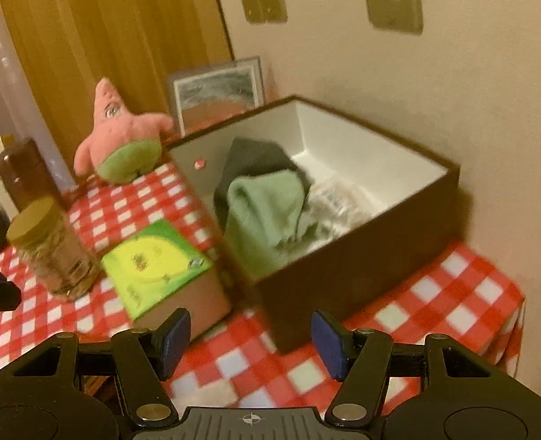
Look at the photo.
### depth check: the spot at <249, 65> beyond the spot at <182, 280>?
Yes

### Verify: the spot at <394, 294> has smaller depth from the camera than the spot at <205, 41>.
Yes

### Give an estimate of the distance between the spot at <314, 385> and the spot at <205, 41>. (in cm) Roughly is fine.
79 centimeters

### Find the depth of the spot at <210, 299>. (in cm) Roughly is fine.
34 centimeters

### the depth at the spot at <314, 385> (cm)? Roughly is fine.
28 centimeters

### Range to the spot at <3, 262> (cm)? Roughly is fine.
55 centimeters

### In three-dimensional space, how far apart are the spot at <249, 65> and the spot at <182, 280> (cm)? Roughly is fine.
51 centimeters

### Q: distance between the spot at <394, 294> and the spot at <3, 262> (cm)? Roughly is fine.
74 centimeters

